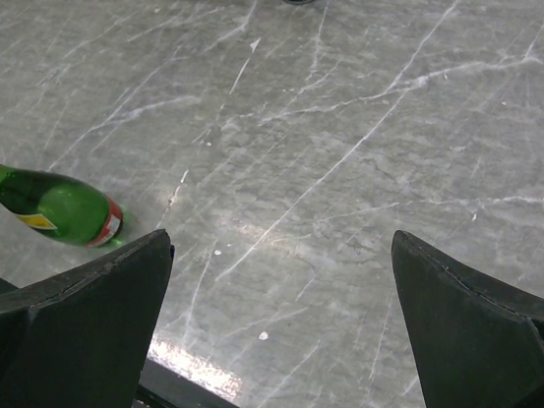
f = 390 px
<question>Which one is less deep in the scene, point [225, 91] or point [526, 181]?</question>
<answer>point [526, 181]</answer>
<question>how far point [330, 173] from point [525, 81]</question>
<answer>approximately 0.270 metres</answer>
<question>Okay, point [102, 378] versus point [330, 173]: which one's closer to the camera?</question>
<answer>point [102, 378]</answer>
<question>I want to know how far point [525, 81] is from the camera.</question>
<answer>approximately 0.453 metres</answer>
<question>hey which is further back, point [392, 29] or point [62, 23]</question>
<answer>point [62, 23]</answer>
